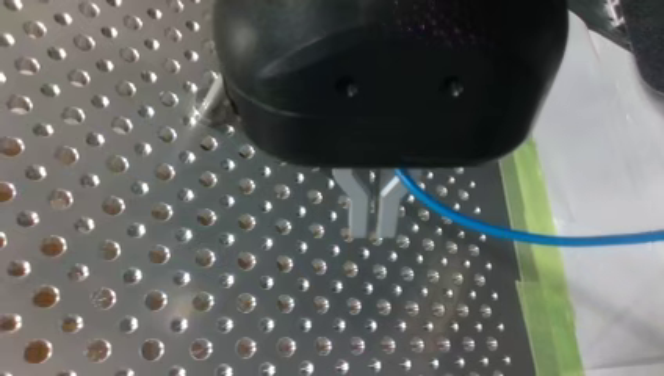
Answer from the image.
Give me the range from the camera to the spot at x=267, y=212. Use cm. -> 24.6 cm
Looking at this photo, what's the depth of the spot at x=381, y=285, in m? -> 0.268 m
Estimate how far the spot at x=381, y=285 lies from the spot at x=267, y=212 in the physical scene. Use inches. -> 3.0 in
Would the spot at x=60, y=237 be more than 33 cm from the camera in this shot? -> no
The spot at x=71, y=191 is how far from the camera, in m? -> 0.201 m
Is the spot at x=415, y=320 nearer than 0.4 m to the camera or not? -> yes
